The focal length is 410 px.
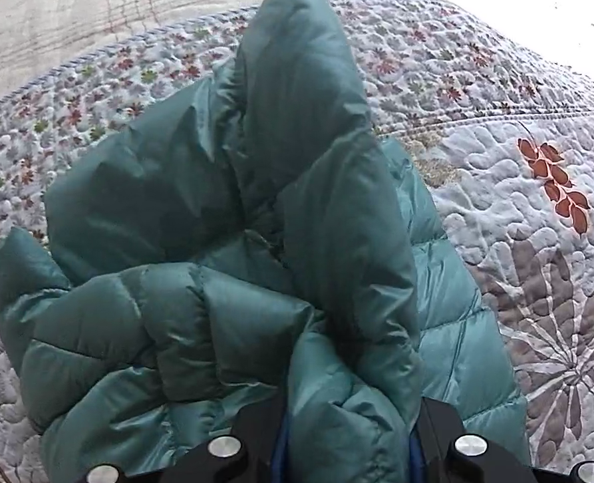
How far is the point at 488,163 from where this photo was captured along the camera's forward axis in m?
0.299

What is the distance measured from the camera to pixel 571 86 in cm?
36.2

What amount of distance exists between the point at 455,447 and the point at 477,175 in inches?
10.62

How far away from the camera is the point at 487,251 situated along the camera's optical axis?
0.278 m

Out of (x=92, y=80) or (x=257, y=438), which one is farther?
(x=92, y=80)

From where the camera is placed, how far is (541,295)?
0.272 m

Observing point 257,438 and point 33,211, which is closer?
point 257,438

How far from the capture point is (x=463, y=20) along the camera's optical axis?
0.349 m

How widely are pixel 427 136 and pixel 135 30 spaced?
0.279 meters

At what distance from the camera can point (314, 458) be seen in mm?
79

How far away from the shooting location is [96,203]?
0.514 feet

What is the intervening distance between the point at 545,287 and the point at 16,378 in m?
0.406

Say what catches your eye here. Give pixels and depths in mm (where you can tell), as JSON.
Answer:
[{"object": "teal quilted puffer jacket", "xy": [187, 277]}, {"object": "bed", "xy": [579, 291], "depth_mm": 275}]

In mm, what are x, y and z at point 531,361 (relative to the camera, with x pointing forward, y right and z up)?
(255, 172, -88)

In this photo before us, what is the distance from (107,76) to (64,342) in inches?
10.34

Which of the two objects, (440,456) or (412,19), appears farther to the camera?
(412,19)

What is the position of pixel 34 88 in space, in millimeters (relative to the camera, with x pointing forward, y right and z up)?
(301, -246, 142)

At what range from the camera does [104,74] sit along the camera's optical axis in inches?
12.02
